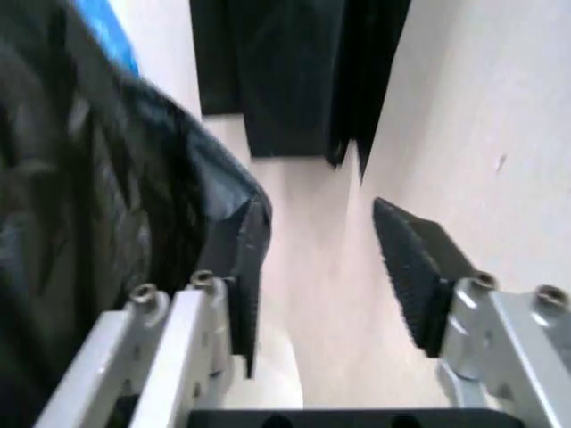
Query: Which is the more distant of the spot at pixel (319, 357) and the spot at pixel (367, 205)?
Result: the spot at pixel (319, 357)
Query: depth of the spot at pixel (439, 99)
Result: roughly 23.2 cm
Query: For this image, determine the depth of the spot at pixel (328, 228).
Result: roughly 34.6 cm
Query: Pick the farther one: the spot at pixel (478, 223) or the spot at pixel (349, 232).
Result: the spot at pixel (349, 232)
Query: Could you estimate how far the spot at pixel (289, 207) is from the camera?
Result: roughly 38.5 cm
